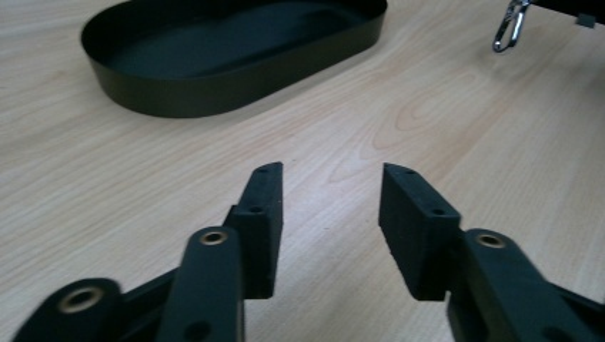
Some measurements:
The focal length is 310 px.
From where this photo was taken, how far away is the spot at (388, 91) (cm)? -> Roughly 26.0 cm.
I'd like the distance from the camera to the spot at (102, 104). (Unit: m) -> Roughly 0.220 m.
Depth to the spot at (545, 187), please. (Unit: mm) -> 197 mm, roughly.
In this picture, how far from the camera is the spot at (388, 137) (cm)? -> I'd estimate 22.0 cm.
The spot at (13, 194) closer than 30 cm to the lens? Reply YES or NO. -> YES.
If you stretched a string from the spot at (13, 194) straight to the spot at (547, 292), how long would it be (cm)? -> About 22.6 cm.
